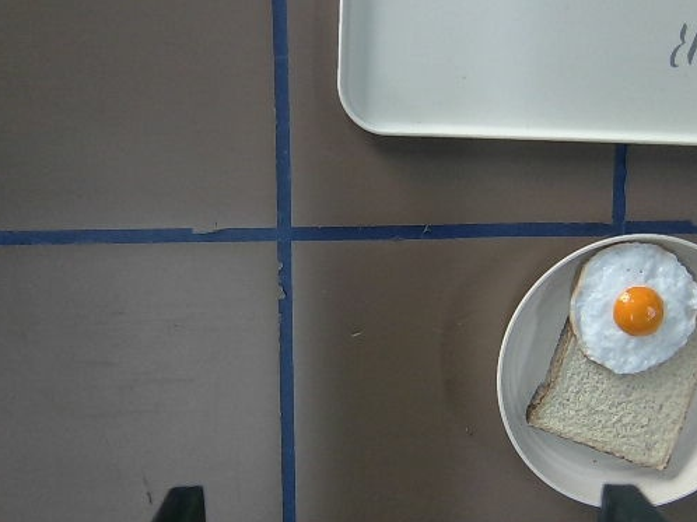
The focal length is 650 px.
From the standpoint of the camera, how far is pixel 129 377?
46.5cm

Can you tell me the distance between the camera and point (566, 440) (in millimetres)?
479

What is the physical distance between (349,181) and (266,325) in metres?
0.119

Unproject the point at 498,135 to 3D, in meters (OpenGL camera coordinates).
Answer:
(0.103, 0.087, -0.447)

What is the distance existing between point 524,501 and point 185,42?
1.354 ft

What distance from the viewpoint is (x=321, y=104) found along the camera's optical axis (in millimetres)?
450

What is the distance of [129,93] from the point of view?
44.3 cm

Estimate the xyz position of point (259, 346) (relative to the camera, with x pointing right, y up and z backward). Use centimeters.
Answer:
(-6.4, -6.2, -46.7)

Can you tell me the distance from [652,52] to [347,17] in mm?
214

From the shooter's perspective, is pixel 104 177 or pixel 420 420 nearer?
pixel 104 177

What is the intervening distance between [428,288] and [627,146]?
0.173 meters

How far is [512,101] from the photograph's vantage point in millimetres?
453

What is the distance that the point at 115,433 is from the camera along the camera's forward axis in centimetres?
46.9

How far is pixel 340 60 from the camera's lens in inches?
17.19

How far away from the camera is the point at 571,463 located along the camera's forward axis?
1.562 ft

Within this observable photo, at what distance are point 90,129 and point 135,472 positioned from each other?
24.7cm

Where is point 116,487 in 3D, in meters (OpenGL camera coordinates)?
(-0.170, -0.167, -0.474)

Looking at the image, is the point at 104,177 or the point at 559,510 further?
the point at 559,510

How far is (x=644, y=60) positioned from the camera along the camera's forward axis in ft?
1.492

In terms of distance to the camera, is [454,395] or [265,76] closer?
[265,76]

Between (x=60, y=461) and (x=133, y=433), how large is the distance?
57 millimetres
